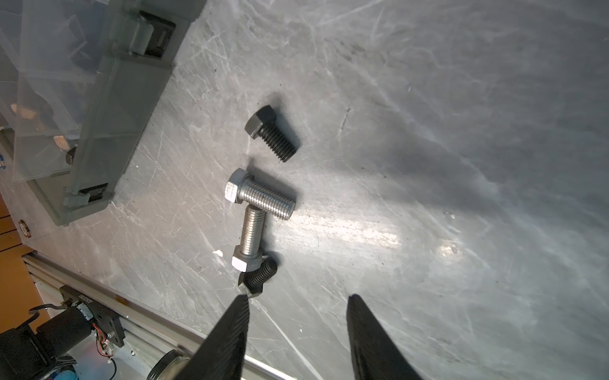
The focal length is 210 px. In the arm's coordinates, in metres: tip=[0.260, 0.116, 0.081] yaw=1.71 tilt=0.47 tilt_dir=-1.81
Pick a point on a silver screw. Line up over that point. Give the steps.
Silver screw: pixel (244, 189)
Spot straight below the gripper: (336, 231)
Error right in the picture ≈ -0.065 m
Error up in the picture ≈ 0.026 m
Picture right, in the arm's axes = (cos(yaw), sin(yaw)) = (cos(1.71), sin(1.71)) = (-0.139, 0.990)
Picture up, in the arm's axes = (-sin(yaw), cos(yaw)) = (-0.990, -0.139)
Move = error right * picture right + error up * picture up = -0.065 * (-0.139, 0.990) + 0.026 * (-0.990, -0.139) = (-0.017, -0.068) m
Target = tip + move = (0.260, 0.116) + (-0.017, -0.068) = (0.243, 0.048) m
Length of the move = sqrt((-0.017)^2 + (-0.068)^2) = 0.070 m
Lined up to begin with (within 0.02 m)? 0.070 >= 0.02, so no
